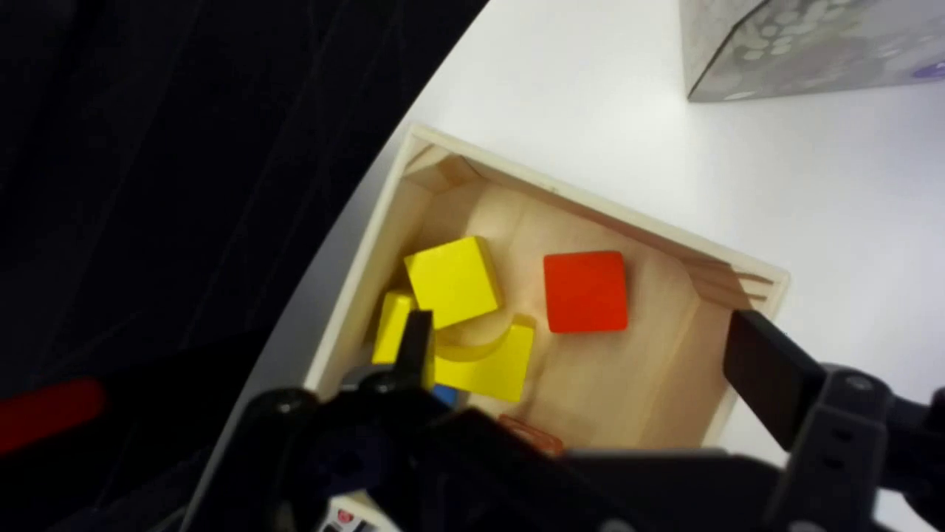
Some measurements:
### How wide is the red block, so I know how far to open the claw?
2.9 centimetres

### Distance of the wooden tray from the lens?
16.9 centimetres

